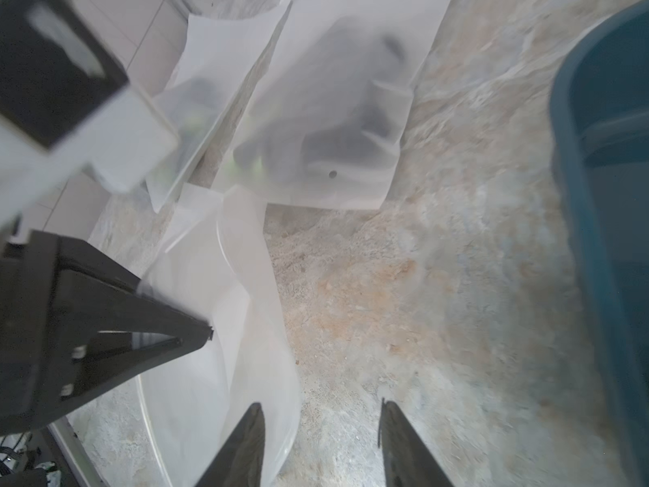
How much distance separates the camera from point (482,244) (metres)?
0.208m
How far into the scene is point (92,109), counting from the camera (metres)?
0.085m
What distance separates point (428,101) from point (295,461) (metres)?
0.321m
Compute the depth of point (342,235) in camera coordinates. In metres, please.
0.264m
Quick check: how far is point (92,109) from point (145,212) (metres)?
0.426m
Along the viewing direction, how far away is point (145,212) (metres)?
0.448m
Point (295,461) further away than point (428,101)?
no
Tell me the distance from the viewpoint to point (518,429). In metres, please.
0.163m
